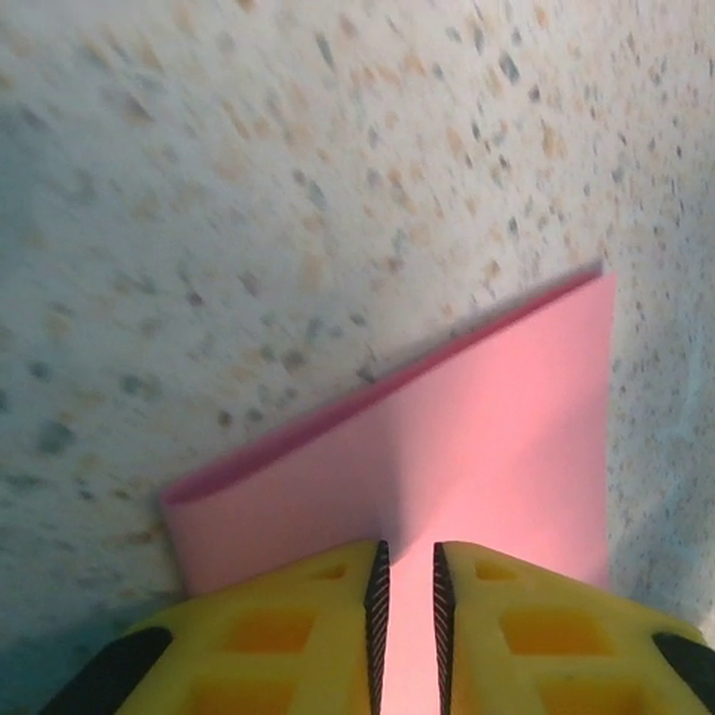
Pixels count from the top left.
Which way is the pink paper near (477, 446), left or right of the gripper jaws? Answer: right
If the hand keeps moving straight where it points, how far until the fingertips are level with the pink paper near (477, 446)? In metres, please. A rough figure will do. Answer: 0.02
